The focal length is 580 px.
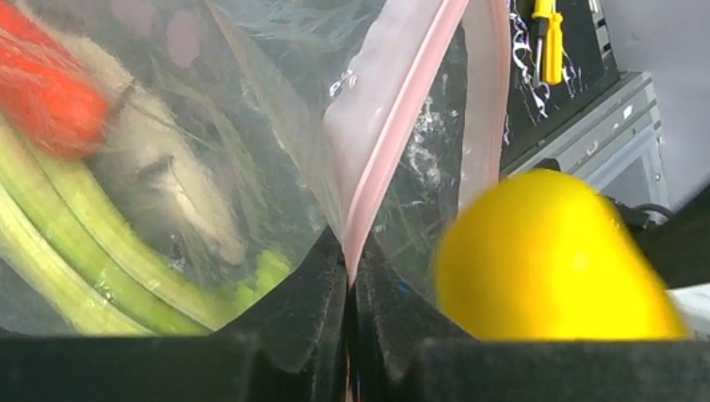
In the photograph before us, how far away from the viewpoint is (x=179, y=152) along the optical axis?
0.297 meters

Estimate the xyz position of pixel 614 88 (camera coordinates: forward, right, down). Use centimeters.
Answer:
(65.6, 30.1, -13.1)

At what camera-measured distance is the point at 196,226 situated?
29.7 cm

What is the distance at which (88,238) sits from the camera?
282mm

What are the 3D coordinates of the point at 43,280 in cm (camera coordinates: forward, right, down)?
(27.5, -14.8, 3.7)

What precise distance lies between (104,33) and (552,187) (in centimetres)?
25.2

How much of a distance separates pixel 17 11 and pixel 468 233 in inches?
10.52

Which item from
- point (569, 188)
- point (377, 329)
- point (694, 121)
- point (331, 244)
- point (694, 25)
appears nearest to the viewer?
point (377, 329)

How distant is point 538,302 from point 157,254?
212 mm

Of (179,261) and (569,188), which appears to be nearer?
(569,188)

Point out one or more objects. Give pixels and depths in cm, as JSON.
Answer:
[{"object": "leek", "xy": [3, 197], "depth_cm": 27.2}]

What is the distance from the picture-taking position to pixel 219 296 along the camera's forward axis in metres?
0.291

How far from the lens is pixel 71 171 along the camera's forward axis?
0.286m

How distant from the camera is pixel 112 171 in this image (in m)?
0.292

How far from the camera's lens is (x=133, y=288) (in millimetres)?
285

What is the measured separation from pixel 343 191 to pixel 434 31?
0.039 metres

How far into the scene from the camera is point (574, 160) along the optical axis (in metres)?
0.620

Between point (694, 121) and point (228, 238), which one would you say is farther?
point (694, 121)
